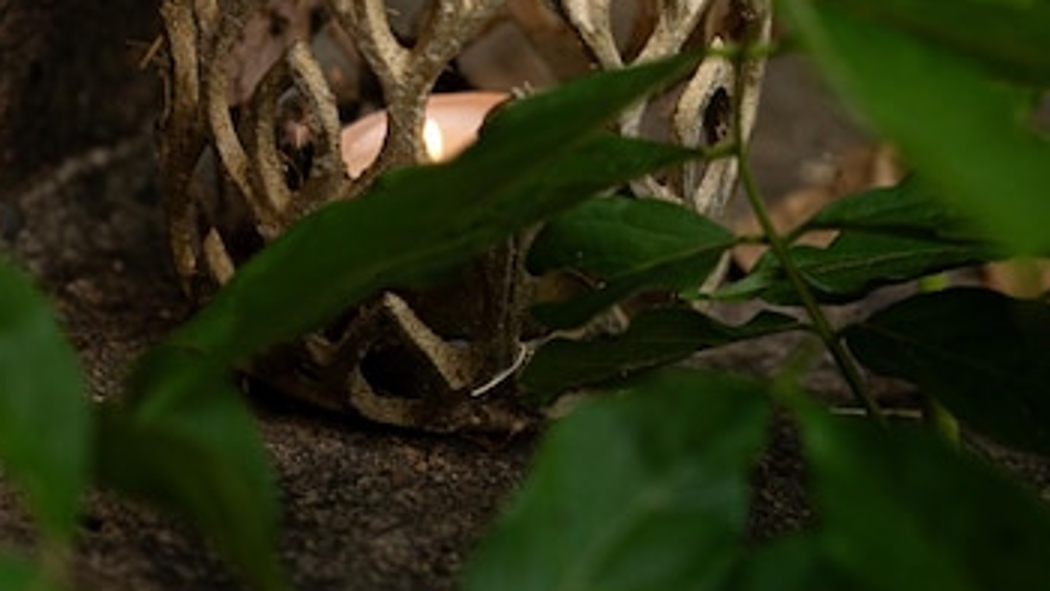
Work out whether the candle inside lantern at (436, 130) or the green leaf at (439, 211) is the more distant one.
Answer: the candle inside lantern
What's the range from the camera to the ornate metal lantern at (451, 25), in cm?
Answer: 56.9 centimeters
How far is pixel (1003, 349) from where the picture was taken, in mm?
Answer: 527 millimeters
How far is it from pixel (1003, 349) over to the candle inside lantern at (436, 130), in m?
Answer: 0.133 meters
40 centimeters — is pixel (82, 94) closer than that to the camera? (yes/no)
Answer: no
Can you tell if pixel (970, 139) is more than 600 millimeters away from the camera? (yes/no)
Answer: no
